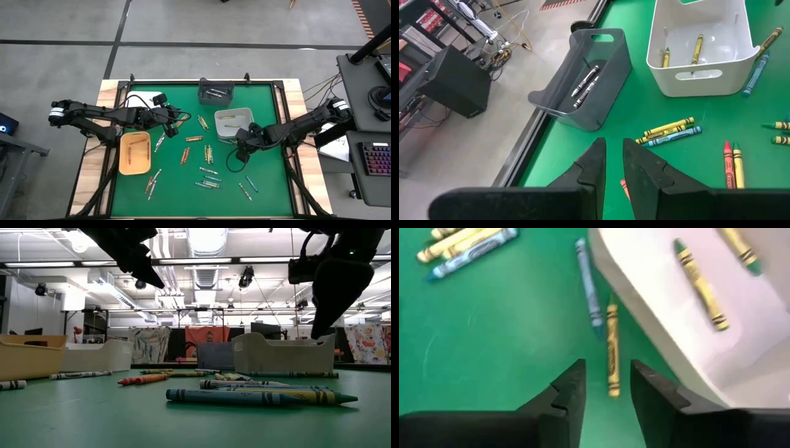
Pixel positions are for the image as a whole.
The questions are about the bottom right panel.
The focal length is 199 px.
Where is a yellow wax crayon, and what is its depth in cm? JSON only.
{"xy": [612, 349], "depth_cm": 17.0}
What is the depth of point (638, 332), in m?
0.18
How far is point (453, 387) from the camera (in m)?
0.17
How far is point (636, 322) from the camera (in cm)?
17.8
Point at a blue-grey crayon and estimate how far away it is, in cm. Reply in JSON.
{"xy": [589, 288], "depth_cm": 17.3}
